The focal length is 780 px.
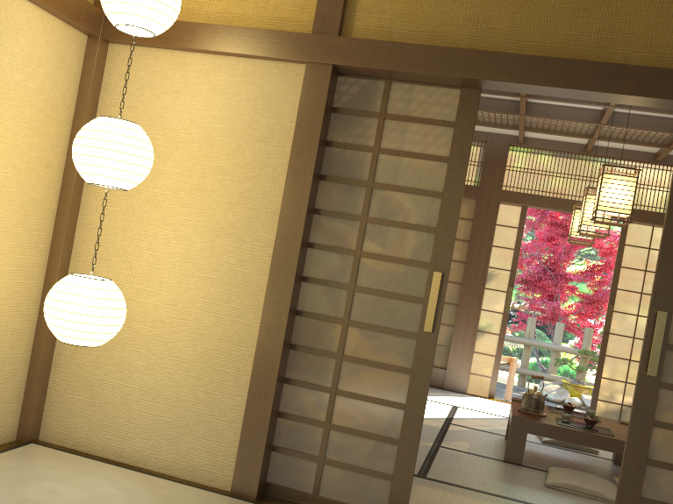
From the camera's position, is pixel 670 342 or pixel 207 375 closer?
pixel 670 342

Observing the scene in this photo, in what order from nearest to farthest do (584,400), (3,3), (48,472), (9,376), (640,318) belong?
(3,3) → (48,472) → (9,376) → (640,318) → (584,400)

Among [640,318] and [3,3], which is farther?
[640,318]

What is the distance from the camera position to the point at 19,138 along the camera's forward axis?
3751mm

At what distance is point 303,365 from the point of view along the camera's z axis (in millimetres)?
4055

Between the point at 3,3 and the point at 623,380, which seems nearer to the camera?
the point at 3,3

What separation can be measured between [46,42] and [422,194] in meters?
2.04

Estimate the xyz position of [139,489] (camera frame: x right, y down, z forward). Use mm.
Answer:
(-952, 1146, 3716)

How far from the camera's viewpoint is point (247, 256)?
401cm

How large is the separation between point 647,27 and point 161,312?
2755 mm

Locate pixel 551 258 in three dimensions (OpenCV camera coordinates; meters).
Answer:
(3.24, 0.09, 11.91)

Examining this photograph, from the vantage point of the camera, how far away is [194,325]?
406 centimetres

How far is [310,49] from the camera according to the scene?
3918 millimetres

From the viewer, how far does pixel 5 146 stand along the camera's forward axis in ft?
12.0

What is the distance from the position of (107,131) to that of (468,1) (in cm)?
185

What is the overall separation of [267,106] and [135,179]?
922 millimetres

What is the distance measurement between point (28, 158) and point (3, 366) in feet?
3.54

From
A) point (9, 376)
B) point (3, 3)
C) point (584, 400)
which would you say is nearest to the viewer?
point (3, 3)

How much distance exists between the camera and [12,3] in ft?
11.6

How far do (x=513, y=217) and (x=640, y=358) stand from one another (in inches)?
216

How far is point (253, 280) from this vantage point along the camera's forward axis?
13.1 feet

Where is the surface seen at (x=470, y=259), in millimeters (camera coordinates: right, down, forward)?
(1527, 89, 8956)

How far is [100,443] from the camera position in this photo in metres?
4.15
